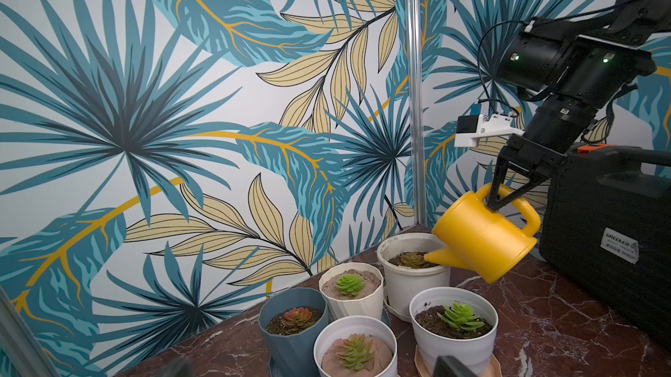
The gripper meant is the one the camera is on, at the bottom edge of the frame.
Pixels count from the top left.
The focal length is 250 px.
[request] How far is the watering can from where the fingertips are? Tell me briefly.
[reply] Looks like 40.6 centimeters.
